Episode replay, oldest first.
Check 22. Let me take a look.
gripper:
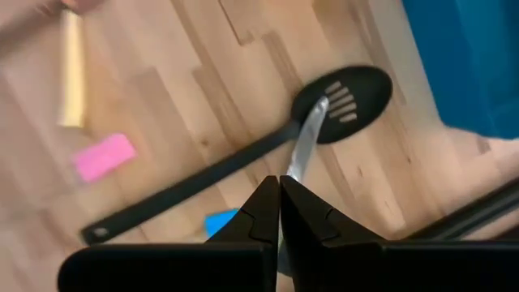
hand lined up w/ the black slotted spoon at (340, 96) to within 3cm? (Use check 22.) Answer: No.
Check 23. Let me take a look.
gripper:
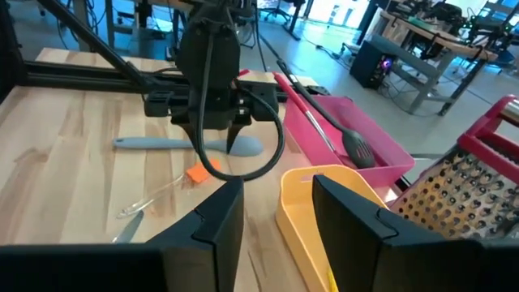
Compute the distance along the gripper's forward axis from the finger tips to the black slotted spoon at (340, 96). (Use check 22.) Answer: 16.6cm.
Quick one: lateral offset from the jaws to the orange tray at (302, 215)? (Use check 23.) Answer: Right: 6.1cm.
